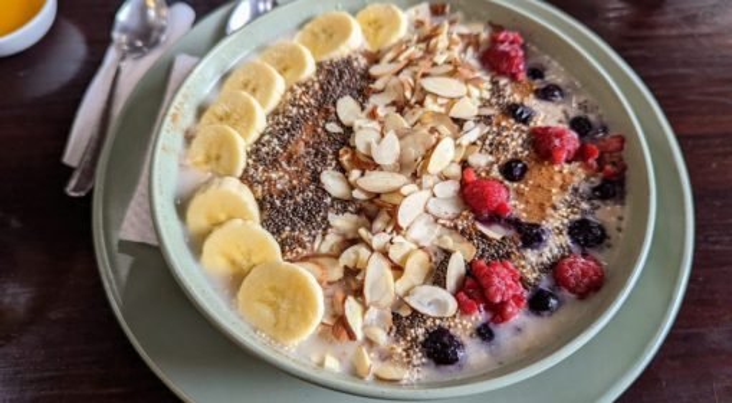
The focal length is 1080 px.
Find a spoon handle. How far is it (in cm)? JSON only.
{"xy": [94, 143], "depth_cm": 48.3}
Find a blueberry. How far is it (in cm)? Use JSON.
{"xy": [443, 347], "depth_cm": 40.9}
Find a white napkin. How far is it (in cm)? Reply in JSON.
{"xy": [141, 197], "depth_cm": 45.6}
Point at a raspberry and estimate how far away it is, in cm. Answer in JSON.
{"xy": [580, 275], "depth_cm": 42.4}
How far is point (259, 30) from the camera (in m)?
0.482
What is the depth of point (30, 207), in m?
0.474
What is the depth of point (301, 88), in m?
0.467
